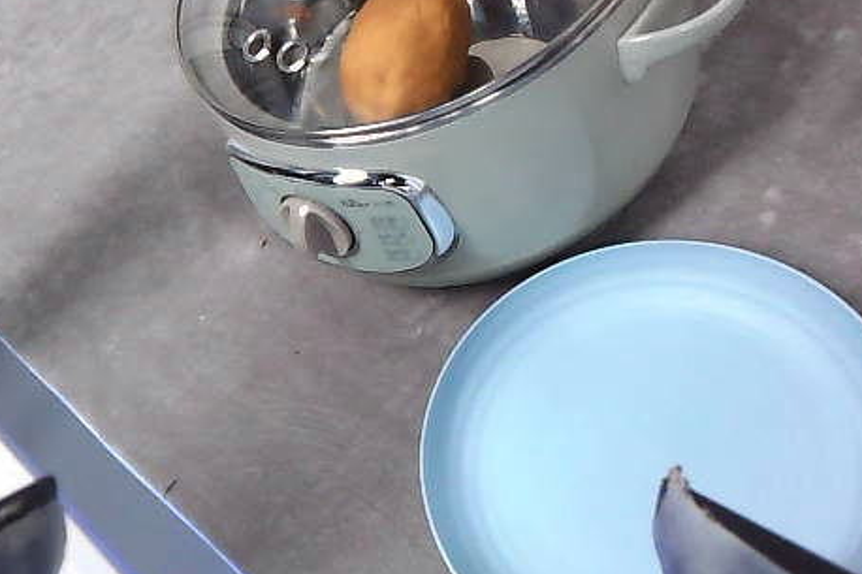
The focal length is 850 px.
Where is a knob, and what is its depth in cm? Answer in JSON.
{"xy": [317, 230], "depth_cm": 40.1}
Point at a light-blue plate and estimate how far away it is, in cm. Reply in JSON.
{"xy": [638, 358], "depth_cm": 39.9}
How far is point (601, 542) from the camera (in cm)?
36.7
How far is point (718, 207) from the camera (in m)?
0.427
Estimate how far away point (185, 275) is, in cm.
54.2
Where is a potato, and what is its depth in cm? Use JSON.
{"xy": [405, 57], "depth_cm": 41.5}
